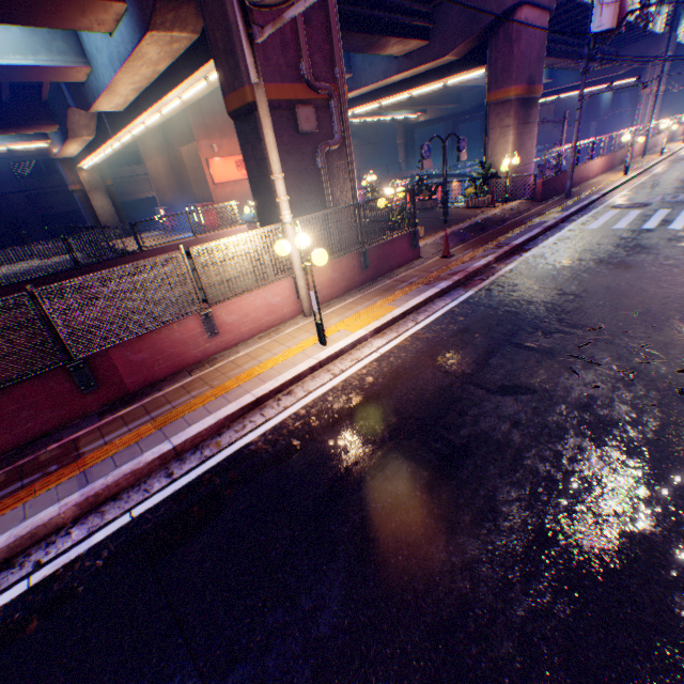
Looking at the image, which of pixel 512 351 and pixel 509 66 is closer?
pixel 512 351

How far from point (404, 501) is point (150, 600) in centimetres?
268

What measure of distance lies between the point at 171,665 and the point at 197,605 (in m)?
0.43

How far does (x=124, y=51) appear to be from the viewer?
10.4 metres

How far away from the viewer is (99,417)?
19.1 ft

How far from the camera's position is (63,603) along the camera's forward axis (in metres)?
3.38

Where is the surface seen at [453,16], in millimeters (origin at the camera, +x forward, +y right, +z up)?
(15781, 5154, 15017)

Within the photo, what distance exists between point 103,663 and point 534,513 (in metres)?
4.12

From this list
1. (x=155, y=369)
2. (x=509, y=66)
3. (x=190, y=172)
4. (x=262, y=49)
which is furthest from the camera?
(x=190, y=172)

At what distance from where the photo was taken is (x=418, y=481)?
3.99 metres

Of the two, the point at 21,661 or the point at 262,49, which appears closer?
the point at 21,661

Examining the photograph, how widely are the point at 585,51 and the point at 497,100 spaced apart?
347 centimetres

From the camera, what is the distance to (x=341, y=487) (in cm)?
408

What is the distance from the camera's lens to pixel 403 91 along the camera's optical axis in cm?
2036

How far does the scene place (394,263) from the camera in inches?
415

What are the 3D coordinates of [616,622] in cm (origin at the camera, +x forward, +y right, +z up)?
(261, 209, -214)

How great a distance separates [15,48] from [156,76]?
4422 millimetres

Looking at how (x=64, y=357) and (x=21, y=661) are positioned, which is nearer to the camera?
(x=21, y=661)

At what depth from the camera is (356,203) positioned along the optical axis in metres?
8.62

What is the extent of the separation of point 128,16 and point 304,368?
1112cm

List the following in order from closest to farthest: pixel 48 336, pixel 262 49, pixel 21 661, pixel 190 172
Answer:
1. pixel 21 661
2. pixel 48 336
3. pixel 262 49
4. pixel 190 172

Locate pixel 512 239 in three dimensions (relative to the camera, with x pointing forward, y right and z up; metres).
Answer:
(11.80, 5.88, 3.52)

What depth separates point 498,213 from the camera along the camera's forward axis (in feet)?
50.0
